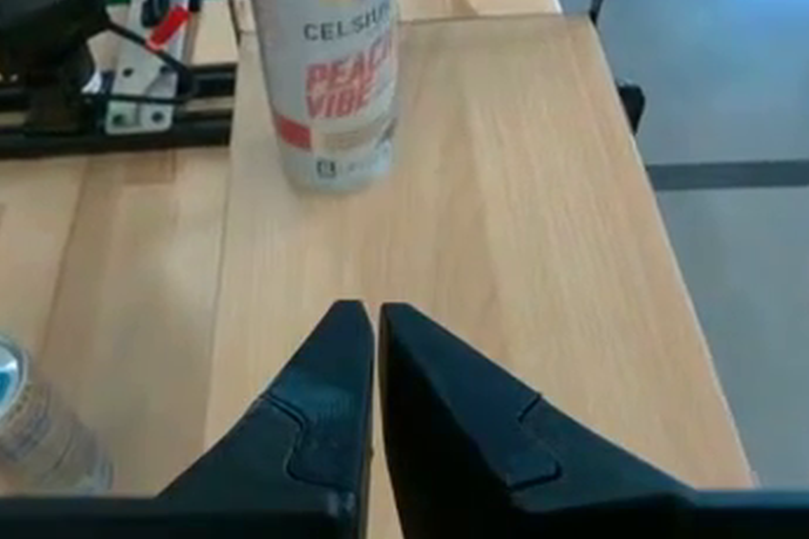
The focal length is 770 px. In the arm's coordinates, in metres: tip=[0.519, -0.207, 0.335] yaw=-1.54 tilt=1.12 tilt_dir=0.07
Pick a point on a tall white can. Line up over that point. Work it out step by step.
Tall white can: at (317, 5)
Where the gripper would land: below the image
Gap right in the image ~ -0.015 m
Gap up in the image ~ 0.199 m
Image right, in the arm's axes = (cos(yaw), sin(yaw)) = (cos(-1.54), sin(-1.54)) = (0.031, -1.000)
Image up, in the arm's axes = (-sin(yaw), cos(yaw)) = (1.000, 0.031)
Move = gap right * image right + gap up * image up = -0.015 * (0.031, -1.000) + 0.199 * (1.000, 0.031) = (0.199, 0.021) m
Goal = tip + move = (0.519, -0.207) + (0.199, 0.021) = (0.718, -0.186) m
Length of the move = sqrt(0.199**2 + 0.021**2) = 0.200 m
Lined up before moving (within 0.02 m)? 0.200 >= 0.02, so no
